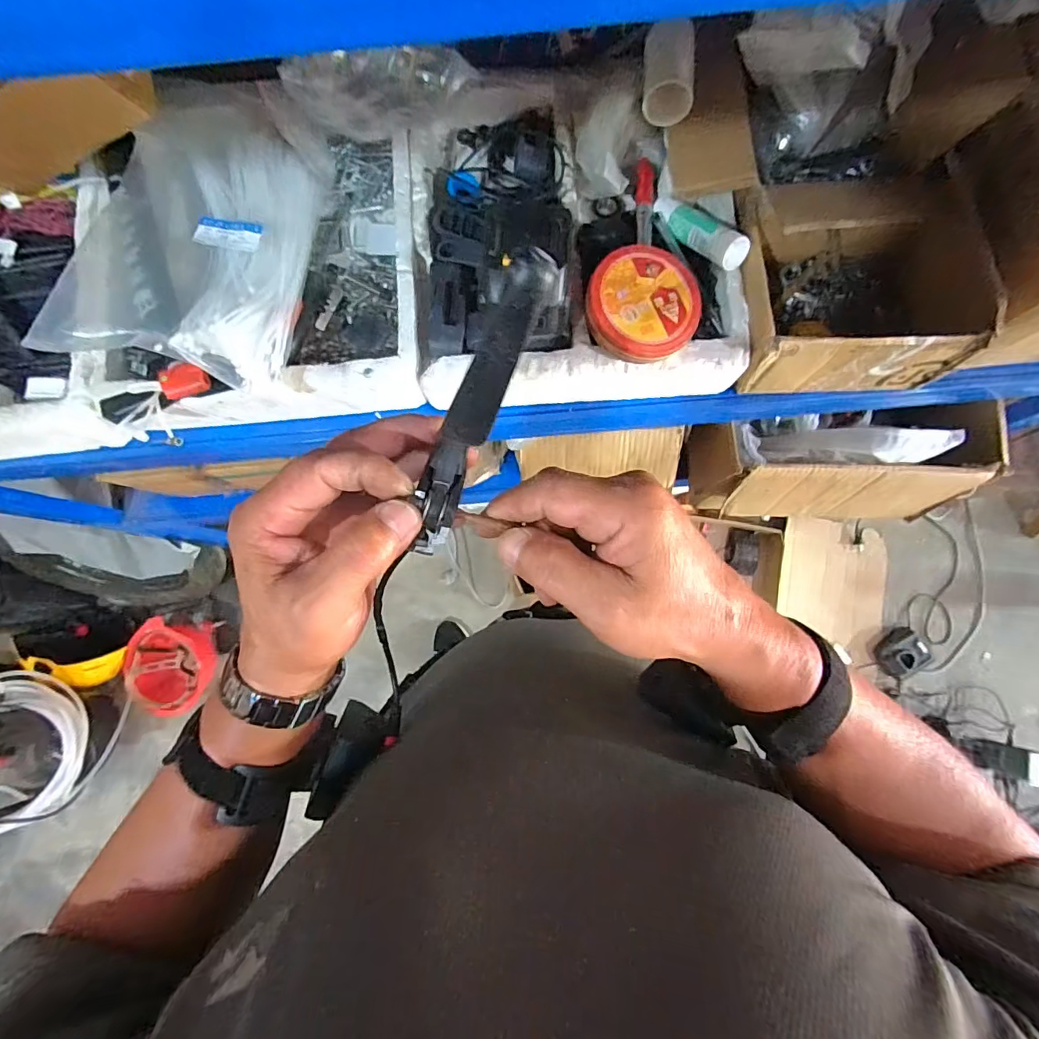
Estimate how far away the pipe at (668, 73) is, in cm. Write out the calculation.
Endpoints: (669, 20), (667, 128)
Real span ≈ 10.0 cm
Span in the image = √((669 - 667)² + (128 - 20)²) = 108 px
Focal length ≈ 500 px
Depth = focal length · real span / span in the image = 500 · 10.0 / 108 = 46.3 cm
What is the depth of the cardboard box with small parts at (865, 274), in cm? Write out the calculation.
Endpoints: (742, 281), (1001, 282)
Real span ≈ 24.8 cm
Span in the image = √((1001 - 742)² + (282 - 281)²) = 259 px
Depth = focal length · real span / span in the image = 500 · 24.8 / 259 = 47.9 cm
